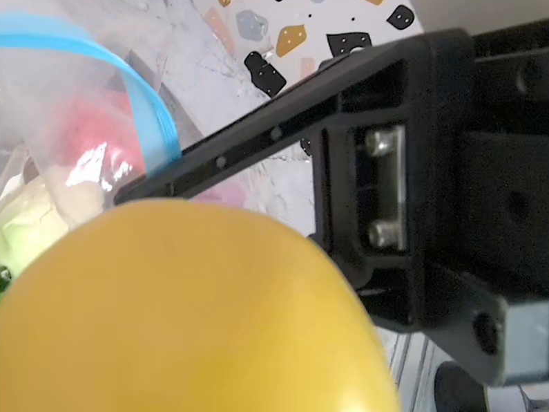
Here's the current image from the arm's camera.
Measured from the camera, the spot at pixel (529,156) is 0.11m away.
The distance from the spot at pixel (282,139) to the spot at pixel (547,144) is 0.05m.
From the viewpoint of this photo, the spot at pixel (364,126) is 0.12m away.
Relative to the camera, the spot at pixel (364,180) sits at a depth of 0.13m.
